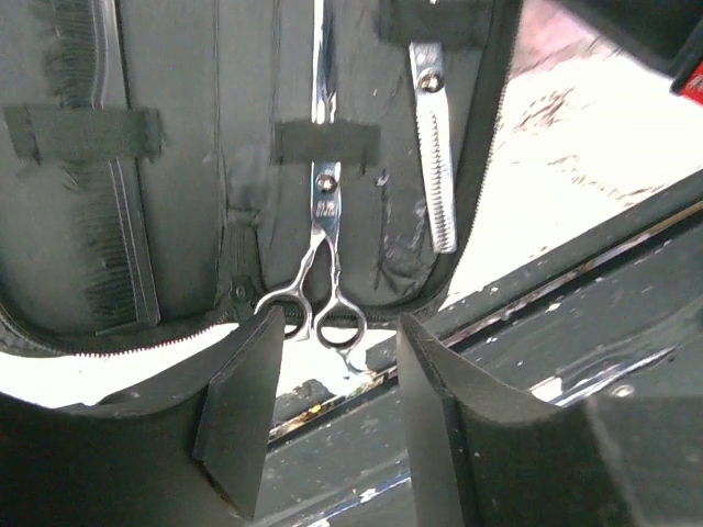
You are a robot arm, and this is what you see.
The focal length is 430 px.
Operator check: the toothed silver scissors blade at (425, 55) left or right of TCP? right
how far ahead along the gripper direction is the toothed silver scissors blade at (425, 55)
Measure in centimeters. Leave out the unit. 8.4
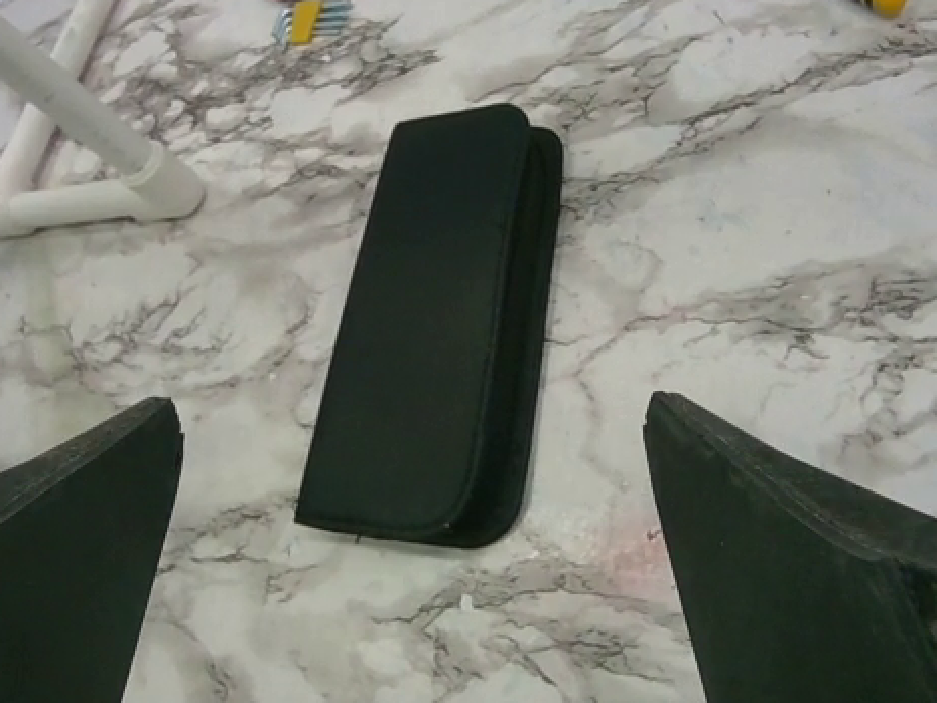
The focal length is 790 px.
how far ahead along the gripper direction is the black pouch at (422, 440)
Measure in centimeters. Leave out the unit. 9.8
